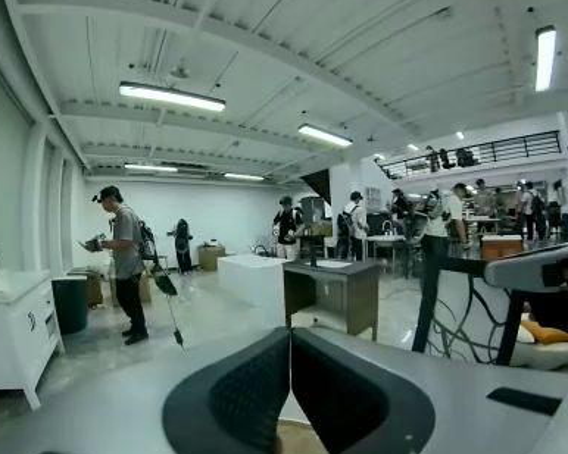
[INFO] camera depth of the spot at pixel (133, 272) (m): 1.91
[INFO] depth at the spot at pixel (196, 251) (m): 5.78
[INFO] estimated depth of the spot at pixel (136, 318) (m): 1.97
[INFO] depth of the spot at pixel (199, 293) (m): 3.77
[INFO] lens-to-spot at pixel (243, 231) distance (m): 6.19
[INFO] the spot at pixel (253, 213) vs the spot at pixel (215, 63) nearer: spot at pixel (215, 63)
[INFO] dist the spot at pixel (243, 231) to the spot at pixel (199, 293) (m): 2.67
